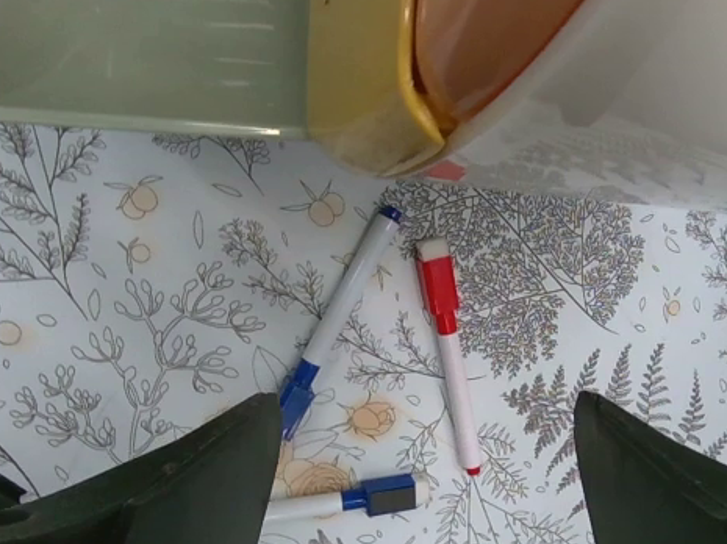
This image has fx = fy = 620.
The answer for where the red-capped marker @ (435, 266) is vertically in the image relative to the blue-capped marker @ (296, 399) is up.
To line up with the blue-capped marker @ (296, 399), the gripper should sidestep left.
Relative to the blue-capped marker @ (296, 399), the red-capped marker @ (435, 266) is on the right in the image.
